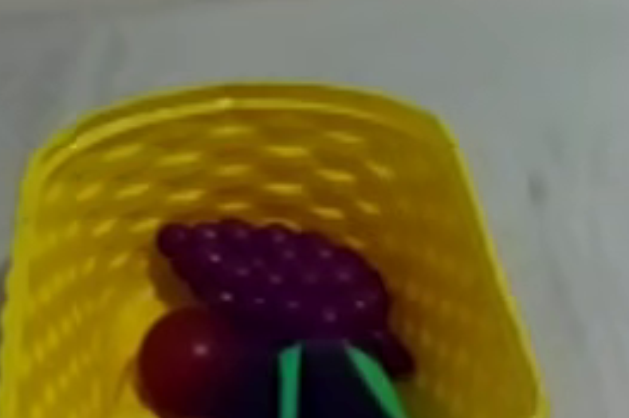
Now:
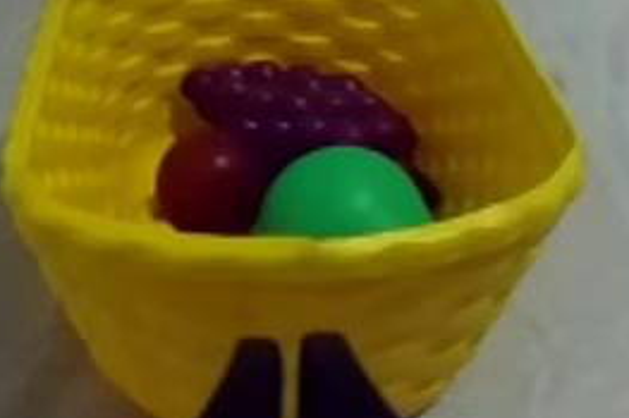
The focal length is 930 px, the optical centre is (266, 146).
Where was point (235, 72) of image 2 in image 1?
[209, 234]
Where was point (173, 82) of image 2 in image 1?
[148, 236]
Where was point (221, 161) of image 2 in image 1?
[200, 349]
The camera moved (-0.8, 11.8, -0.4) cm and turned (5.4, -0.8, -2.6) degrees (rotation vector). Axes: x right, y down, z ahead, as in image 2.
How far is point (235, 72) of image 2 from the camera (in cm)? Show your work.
Match in image 1: (209, 234)
Lens distortion: small
With the camera's turn undone = (209, 234) rotated by (-5.4, 0.8, 2.6) degrees = (215, 321)
Disparity in y = 321 - 72 = 249 px
Pixels from centre = 321 - 146 = 175 px
Depth = (focal length × move down - pixels from centre × move ahead) / disparity = (930 × 11.8 - 175 × (-0.4)) / 249 = (10974 - (-70)) / 249 = 11044 / 249 = 44.4 cm
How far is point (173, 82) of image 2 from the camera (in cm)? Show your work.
Match in image 1: (148, 236)
Lens distortion: small
With the camera's turn undone = (148, 236) rotated by (-5.4, 0.8, 2.6) degrees = (154, 320)
Disparity in y = 320 - 82 = 238 px
Pixels from centre = 320 - 146 = 174 px
Depth = (focal length × move down - pixels from centre × move ahead) / disparity = (930 × 11.8 - 174 × (-0.4)) / 238 = (10974 - (-69.6)) / 238 = 11043.6 / 238 = 46.4 cm
